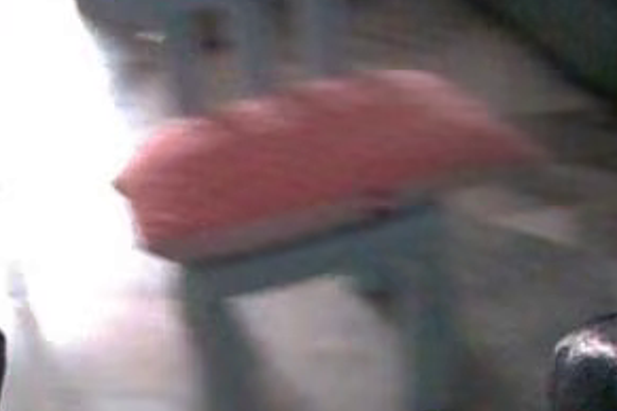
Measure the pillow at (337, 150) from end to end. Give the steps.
Real span: about 39.0 cm
Endpoints: (131, 207), (483, 110)
Span in the image = sqrt((483 - 131)^2 + (207 - 110)^2) = 365 px
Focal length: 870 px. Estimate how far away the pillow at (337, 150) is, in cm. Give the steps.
Depth = focal length * real span / span in the image = 870 * 39.0 / 365 = 93.0 cm
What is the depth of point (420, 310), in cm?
97.6
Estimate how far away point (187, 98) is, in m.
1.037
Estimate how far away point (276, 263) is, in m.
0.890
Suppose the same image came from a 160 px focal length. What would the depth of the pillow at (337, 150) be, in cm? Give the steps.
Depth = focal length * real span / span in the image = 160 * 39.0 / 365 = 17.1 cm
